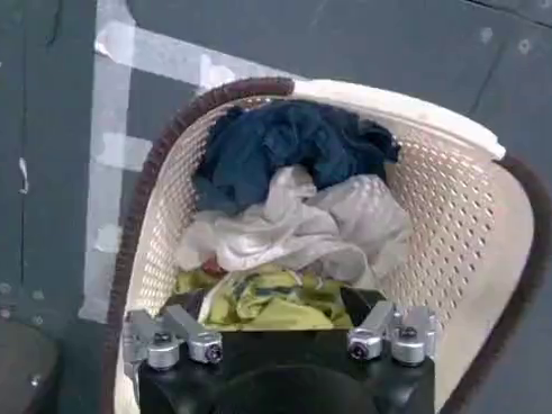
### Need depth of point (540, 212) from the camera.
Along the camera's viewing axis, point (540, 212) is 316mm out.

### When you look at this picture and think about how far things are from the camera, which would you say is nearer, point (481, 197) or point (109, 57)?
Point (481, 197) and point (109, 57) differ in depth, and the closer of them is point (481, 197).

### Q: distance between point (109, 57) and point (496, 254)?
Taking depth into account, point (109, 57) and point (496, 254) are 525mm apart.

### Is point (496, 254) set back farther from the camera than point (62, 35)? Write 1 for yes and 0 for no.
0

### Depth to point (9, 221), please.
In this image, the depth of point (9, 221) is roughly 581mm.

### So is point (499, 28) further from the camera than 410mm, would you say? Write 1 for yes and 0 for no.
1

### how far is point (540, 212) from point (62, 35) in real life
Point (62, 35) and point (540, 212) sit about 589mm from each other.

